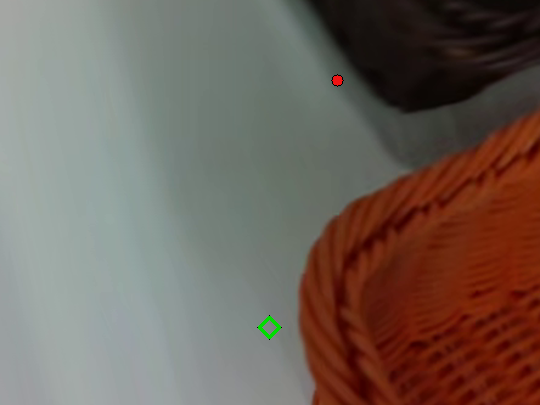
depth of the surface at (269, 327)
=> 27.0 cm
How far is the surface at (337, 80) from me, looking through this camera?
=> 30.6 cm
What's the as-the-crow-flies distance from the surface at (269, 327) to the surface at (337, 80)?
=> 10.7 cm
